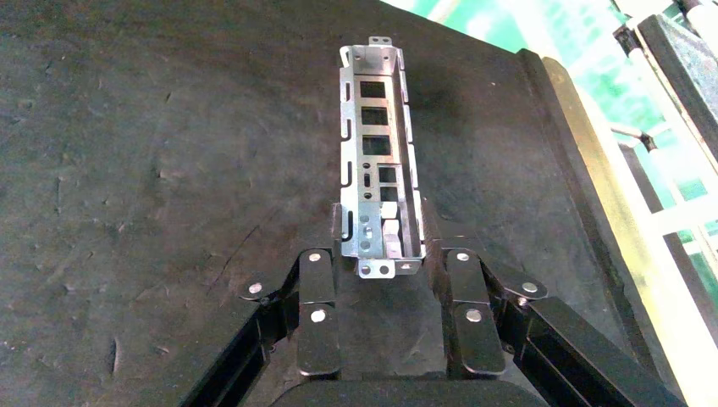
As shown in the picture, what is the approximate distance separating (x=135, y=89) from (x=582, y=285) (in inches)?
10.96

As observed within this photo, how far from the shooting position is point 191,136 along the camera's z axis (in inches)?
6.14

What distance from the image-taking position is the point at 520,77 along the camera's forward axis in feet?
1.04

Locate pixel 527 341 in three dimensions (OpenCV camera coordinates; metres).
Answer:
(0.047, 0.037, 0.102)

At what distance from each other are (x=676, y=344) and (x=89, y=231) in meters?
0.37

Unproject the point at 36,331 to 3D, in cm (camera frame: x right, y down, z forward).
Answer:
(-9.6, 3.7, 10.9)

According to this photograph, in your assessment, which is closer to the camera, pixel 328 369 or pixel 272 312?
pixel 328 369

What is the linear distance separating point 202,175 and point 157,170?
17mm

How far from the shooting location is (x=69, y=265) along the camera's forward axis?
0.12m

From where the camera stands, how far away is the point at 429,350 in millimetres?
171

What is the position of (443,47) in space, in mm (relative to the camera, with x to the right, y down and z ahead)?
(63, -121, 278)

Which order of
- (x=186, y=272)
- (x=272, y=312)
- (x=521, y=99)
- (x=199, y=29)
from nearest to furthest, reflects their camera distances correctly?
(x=272, y=312)
(x=186, y=272)
(x=199, y=29)
(x=521, y=99)

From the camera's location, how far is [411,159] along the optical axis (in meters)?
0.17

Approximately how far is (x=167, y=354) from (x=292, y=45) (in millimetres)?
165

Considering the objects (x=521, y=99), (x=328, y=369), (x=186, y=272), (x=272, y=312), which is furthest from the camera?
(x=521, y=99)

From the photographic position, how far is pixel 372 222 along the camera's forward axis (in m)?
0.16

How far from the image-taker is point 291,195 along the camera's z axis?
0.17m

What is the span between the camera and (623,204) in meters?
0.30

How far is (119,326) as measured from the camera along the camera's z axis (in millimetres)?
118

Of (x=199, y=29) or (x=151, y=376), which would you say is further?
(x=199, y=29)

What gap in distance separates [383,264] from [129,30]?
151mm
